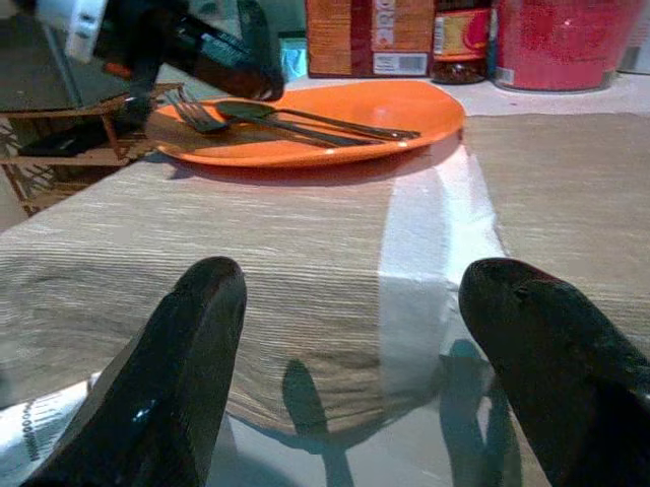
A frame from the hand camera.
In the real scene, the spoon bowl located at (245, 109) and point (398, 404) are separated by 25.3 cm, point to point.
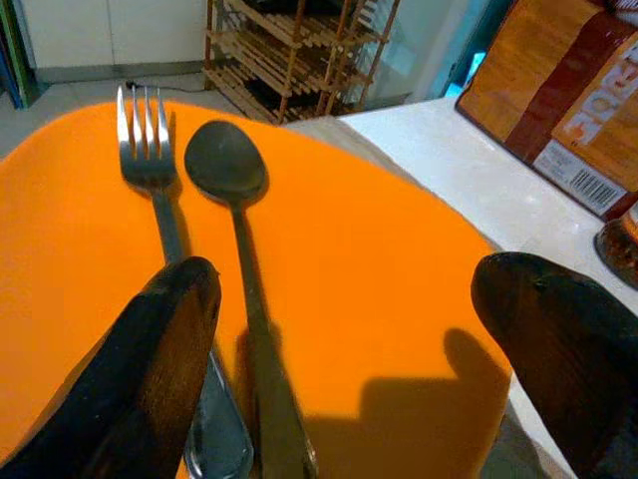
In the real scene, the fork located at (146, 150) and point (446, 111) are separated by 27.4 cm, point to point.
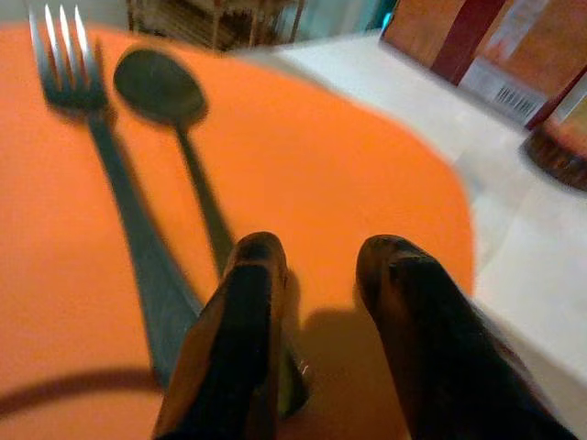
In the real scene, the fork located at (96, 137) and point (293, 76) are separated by 14.7 cm, point to point.
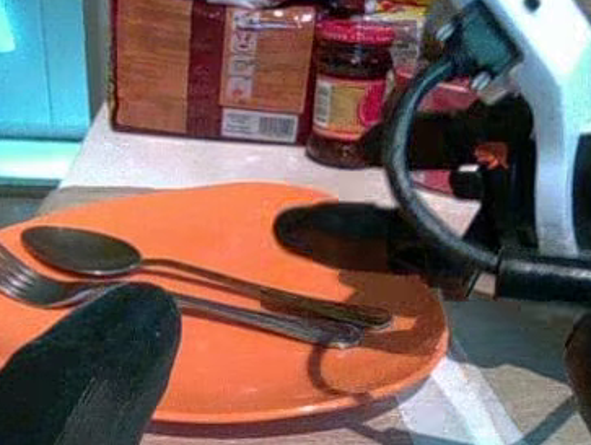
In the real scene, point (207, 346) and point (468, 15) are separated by 16.6 cm, point to point.
